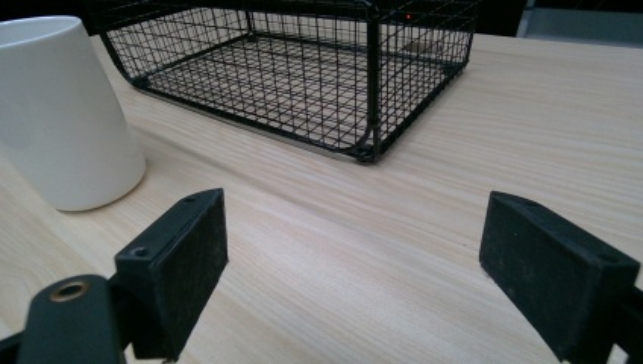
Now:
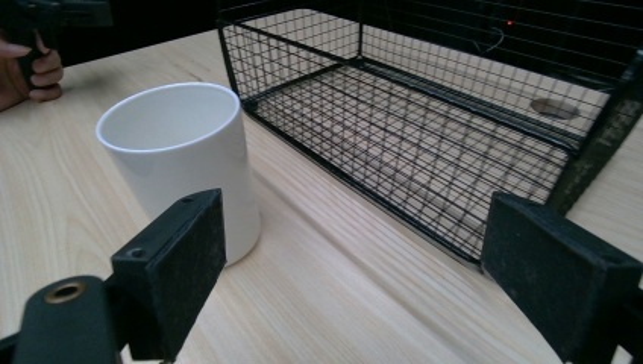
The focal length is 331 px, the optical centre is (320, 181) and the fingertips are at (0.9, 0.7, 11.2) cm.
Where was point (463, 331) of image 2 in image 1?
[337, 204]
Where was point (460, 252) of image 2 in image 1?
[332, 146]
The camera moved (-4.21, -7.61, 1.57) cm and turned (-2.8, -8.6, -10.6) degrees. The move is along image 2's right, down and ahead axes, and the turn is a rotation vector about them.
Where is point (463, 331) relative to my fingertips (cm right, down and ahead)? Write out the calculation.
Match in image 1: (337, 204)
Lens distortion: small
With the camera's turn undone = (337, 204) rotated by (2.8, 8.6, 10.6) degrees = (384, 196)
Disparity in y = 196 - 331 = -135 px
Pixels from centre = 196 - 181 = 15 px
Depth = (focal length * move down - pixels from centre * move ahead) / disparity = (331 * (-7.61) - 15 * 1.57) / (-135) = (-2518.91 - 23.55) / (-135) = -2542.46 / (-135) = 18.8 cm
Right of the camera = (x - centre x) * depth / focal length = (463 - 320) * 18.8 / 331 = 8.1 cm
Down from the camera = (y - centre y) * depth / focal length = (331 - 181) * 18.8 / 331 = 8.5 cm
Offset = (right, down, depth) - fingertips = (8.1, 8.5, 18.8) - (0.9, 0.7, 11.2) = (7.2, 7.8, 7.6) cm
Would closing now pinch that exact spot? no
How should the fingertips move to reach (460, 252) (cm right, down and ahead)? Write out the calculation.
Match in image 1: (332, 146)
Lens distortion: small
With the camera's turn undone = (332, 146) rotated by (2.8, 8.6, 10.6) degrees = (390, 136)
Disparity in y = 136 - 252 = -116 px
Pixels from centre = 136 - 181 = -45 px
Depth = (focal length * move down - pixels from centre * move ahead) / disparity = (331 * (-7.61) - (-45) * 1.57) / (-116) = (-2518.91 - (-70.65)) / (-116) = -2448.26 / (-116) = 21.1 cm
Right of the camera = (x - centre x) * depth / focal length = (460 - 320) * 21.1 / 331 = 8.9 cm
Down from the camera = (y - centre y) * depth / focal length = (252 - 181) * 21.1 / 331 = 4.5 cm
Offset = (right, down, depth) - fingertips = (8.9, 4.5, 21.1) - (0.9, 0.7, 11.2) = (8.0, 3.8, 9.9) cm
Would closing now pinch that exact spot? no
